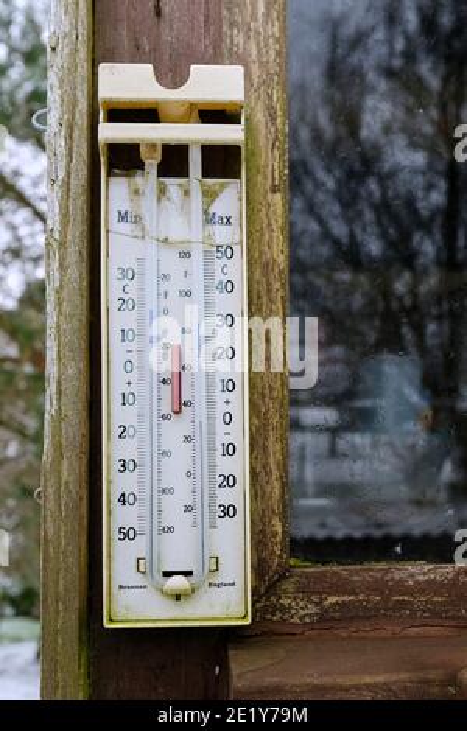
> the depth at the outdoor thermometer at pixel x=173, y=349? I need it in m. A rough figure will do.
Roughly 0.62 m.
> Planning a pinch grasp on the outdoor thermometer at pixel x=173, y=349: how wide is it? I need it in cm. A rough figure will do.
I'd put it at 6 cm.
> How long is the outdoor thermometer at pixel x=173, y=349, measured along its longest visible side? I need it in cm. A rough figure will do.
Roughly 23 cm at its longest.
